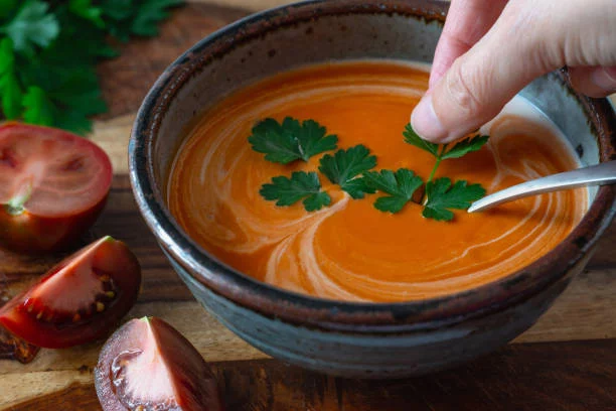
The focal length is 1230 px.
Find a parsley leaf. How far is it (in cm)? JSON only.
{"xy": [291, 140], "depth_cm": 38.8}
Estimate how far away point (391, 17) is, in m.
0.41
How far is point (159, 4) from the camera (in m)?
0.51
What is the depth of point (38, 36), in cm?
47.1
